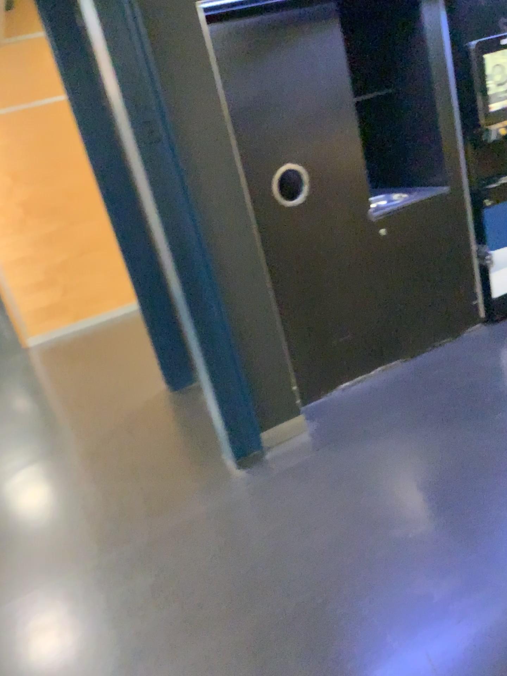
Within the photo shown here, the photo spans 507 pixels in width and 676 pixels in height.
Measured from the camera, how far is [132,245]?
3.31 m

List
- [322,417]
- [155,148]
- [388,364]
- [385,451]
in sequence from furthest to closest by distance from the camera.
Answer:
[388,364] → [322,417] → [385,451] → [155,148]

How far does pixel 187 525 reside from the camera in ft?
7.46

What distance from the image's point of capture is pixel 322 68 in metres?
2.60

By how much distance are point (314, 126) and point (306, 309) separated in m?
0.87

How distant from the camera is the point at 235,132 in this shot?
249 cm

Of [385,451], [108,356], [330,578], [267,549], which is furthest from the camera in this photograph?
[108,356]

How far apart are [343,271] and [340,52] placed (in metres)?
1.03

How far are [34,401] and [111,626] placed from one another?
8.15 feet

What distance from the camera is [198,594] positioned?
6.28 ft

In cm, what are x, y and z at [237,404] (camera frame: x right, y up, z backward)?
(-6, -33, -254)

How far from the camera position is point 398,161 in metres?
3.27

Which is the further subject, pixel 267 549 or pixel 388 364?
pixel 388 364

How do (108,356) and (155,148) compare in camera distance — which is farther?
(108,356)

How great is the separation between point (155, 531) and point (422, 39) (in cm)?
260

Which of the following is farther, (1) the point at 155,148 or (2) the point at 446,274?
(2) the point at 446,274

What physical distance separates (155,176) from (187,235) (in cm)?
26

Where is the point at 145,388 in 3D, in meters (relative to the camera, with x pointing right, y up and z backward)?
(-0.71, -0.38, -3.74)

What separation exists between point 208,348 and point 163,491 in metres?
0.68

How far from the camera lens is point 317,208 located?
9.02ft

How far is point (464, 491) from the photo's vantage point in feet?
6.71

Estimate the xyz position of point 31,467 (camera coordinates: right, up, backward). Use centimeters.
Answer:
(-120, -75, -309)

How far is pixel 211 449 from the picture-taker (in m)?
2.80
